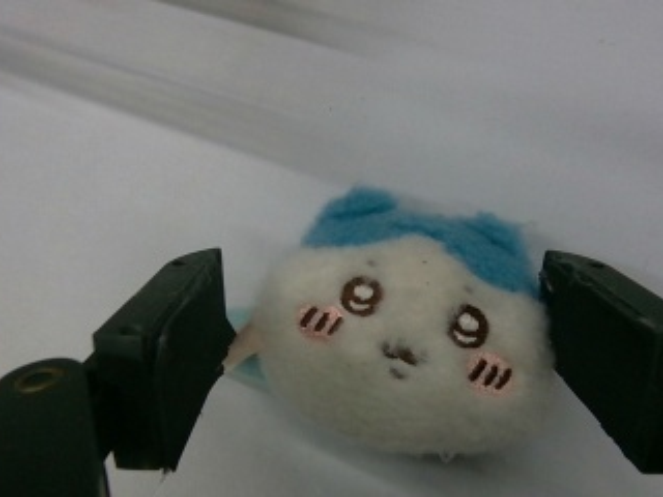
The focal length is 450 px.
Q: Estimate depth: the small plush toy.
(A) 12.2 cm
(B) 8.3 cm
A: B
Q: Find the true width of the small plush toy.
(A) 5.8 cm
(B) 11.2 cm
(C) 3.0 cm
(D) 1.5 cm
A: A
